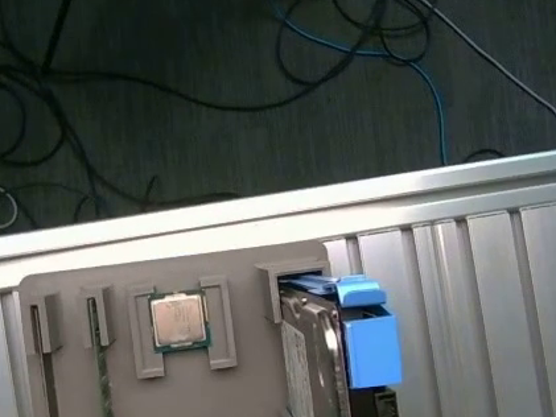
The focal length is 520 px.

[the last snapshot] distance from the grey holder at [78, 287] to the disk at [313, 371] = 17 centimeters.
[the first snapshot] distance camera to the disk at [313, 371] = 24 centimeters.
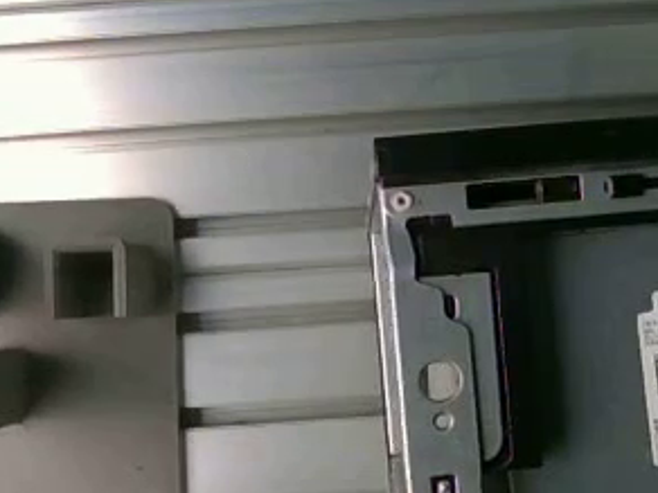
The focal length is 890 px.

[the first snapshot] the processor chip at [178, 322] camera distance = 33 centimeters.
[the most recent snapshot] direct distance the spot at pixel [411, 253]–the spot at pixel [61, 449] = 22 centimeters.
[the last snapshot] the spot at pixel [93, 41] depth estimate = 38 centimeters.
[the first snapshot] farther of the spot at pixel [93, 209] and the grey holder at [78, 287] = The spot at pixel [93, 209].
